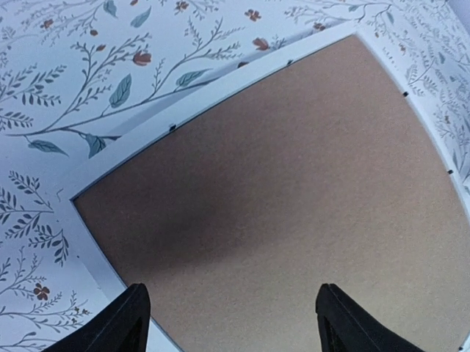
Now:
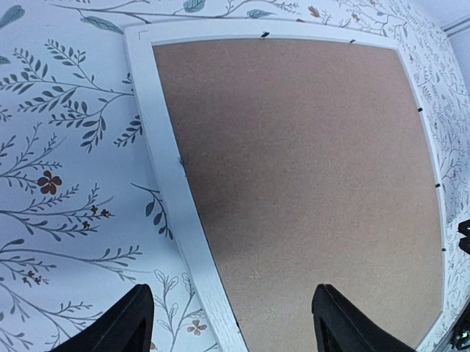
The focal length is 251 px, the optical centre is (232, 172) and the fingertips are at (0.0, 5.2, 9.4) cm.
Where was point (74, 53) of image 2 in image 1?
[31, 181]
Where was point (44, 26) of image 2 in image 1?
[4, 157]
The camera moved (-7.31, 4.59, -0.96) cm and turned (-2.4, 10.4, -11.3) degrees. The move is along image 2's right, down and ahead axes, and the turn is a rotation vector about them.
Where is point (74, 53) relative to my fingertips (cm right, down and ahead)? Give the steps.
Match in image 1: (31, 181)
Lens distortion: too large to triangulate
Estimated depth ~ 12.8 cm
Right of the camera ~ -10.3 cm
Down from the camera ~ -7.7 cm
Offset = (right, down, depth) - fingertips = (-10.3, -7.7, 12.8) - (0.0, 5.2, 9.4) = (-10.3, -12.9, 3.4) cm
Is that point where the fingertips would close? no
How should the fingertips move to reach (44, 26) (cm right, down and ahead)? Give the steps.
Match in image 1: (4, 157)
Lens distortion: too large to triangulate
Estimated depth ~ 11.9 cm
Right of the camera ~ -13.1 cm
Down from the camera ~ -10.2 cm
Offset = (right, down, depth) - fingertips = (-13.1, -10.2, 11.9) - (0.0, 5.2, 9.4) = (-13.1, -15.4, 2.5) cm
Is that point where the fingertips would close? no
